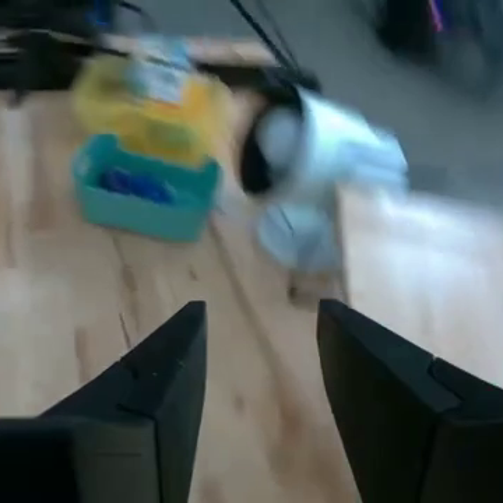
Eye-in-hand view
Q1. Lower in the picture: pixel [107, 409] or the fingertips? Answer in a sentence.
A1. In the picture, pixel [107, 409] appears lower than the fingertips.

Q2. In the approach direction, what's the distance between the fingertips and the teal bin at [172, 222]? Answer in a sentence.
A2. Moving straight along its axis, the tool tip reaches the level of the teal bin at [172, 222] after 36.9 centimeters.

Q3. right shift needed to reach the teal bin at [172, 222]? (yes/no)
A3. No

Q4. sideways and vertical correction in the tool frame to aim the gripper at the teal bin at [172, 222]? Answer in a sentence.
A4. Aligning the claw with the teal bin at [172, 222] in gripper coordinates takes 7.0 centimeters left and 8.8 centimeters down.

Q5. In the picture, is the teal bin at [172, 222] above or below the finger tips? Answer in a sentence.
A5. The teal bin at [172, 222] appears above the finger tips in the picture.

